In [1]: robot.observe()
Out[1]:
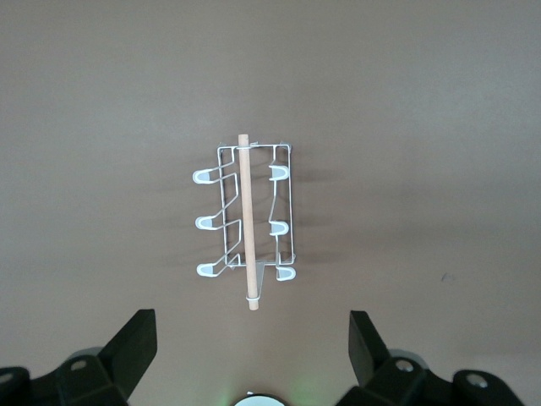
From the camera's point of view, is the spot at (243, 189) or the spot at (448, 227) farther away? the spot at (448, 227)
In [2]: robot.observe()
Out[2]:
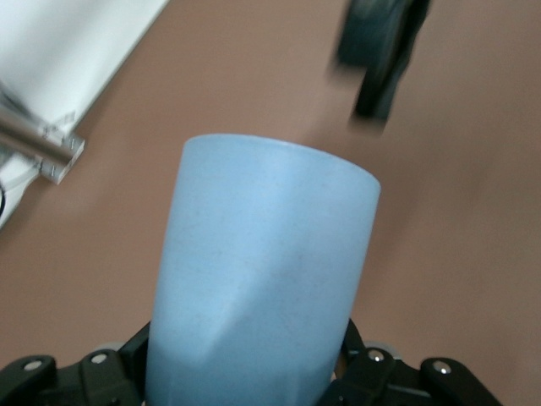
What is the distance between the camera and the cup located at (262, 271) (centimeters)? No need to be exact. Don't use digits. nine centimetres
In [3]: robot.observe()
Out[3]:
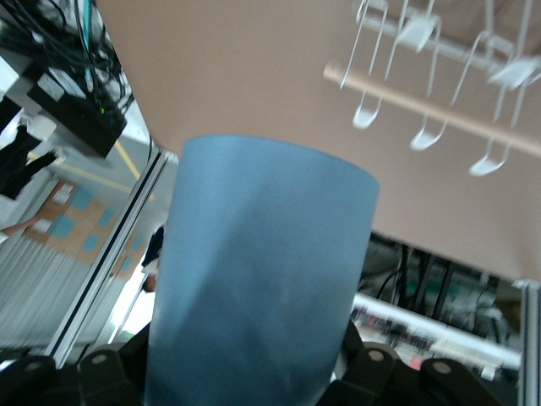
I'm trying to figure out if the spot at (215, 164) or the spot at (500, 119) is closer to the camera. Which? the spot at (215, 164)
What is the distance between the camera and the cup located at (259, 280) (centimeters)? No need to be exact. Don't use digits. nine centimetres
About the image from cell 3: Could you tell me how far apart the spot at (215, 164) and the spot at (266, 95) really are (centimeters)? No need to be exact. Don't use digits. fifty-three centimetres
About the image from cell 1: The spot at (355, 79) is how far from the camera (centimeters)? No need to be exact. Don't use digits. fifty-eight centimetres
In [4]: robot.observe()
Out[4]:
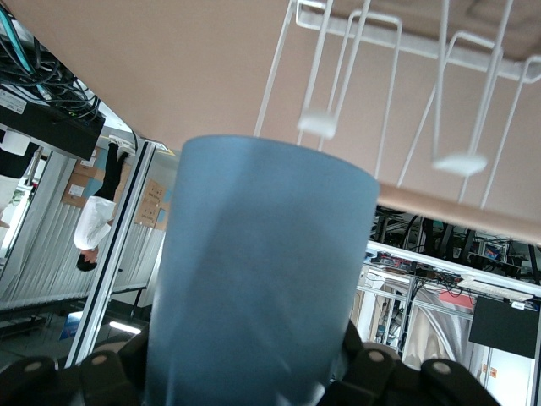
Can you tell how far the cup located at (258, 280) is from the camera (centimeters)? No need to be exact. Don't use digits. ten centimetres
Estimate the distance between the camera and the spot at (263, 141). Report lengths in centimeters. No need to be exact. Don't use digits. ten centimetres
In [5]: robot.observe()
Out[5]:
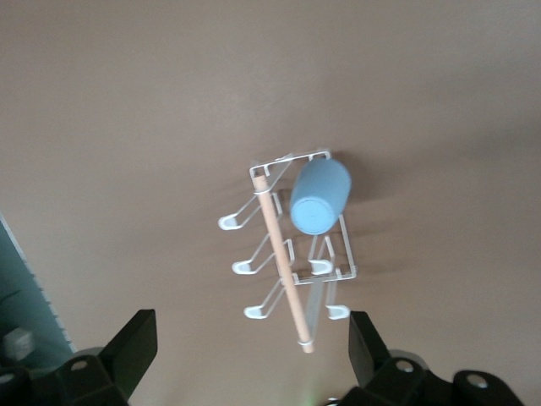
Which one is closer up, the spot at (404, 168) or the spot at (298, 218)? the spot at (298, 218)
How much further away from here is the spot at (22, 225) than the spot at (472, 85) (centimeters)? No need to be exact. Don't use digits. twenty-eight centimetres
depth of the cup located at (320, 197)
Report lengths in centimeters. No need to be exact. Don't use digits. thirty-nine centimetres
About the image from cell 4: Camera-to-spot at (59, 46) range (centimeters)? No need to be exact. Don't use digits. fifty-one centimetres
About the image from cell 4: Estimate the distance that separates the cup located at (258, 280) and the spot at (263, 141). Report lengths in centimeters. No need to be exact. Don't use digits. four centimetres
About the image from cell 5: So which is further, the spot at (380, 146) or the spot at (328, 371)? the spot at (328, 371)
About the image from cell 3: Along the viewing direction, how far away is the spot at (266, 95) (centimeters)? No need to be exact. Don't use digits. fifty-nine centimetres
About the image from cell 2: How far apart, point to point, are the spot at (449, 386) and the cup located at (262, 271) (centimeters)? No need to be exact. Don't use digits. six centimetres
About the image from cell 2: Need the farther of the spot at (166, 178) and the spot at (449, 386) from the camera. the spot at (166, 178)
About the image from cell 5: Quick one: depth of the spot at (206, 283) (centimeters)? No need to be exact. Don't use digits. sixty-seven centimetres
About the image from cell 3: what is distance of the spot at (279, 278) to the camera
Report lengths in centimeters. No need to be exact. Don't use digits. nine centimetres
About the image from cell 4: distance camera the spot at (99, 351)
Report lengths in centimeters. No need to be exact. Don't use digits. eleven centimetres
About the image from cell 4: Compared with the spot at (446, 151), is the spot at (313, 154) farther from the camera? no
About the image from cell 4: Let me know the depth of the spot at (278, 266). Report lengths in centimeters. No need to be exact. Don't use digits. eleven centimetres
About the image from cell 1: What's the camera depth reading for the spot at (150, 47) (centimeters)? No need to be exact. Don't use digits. fifty-eight centimetres
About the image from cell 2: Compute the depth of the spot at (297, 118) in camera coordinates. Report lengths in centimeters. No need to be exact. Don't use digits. fifty-nine centimetres
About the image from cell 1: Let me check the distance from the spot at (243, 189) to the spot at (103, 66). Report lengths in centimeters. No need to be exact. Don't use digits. thirty-eight centimetres
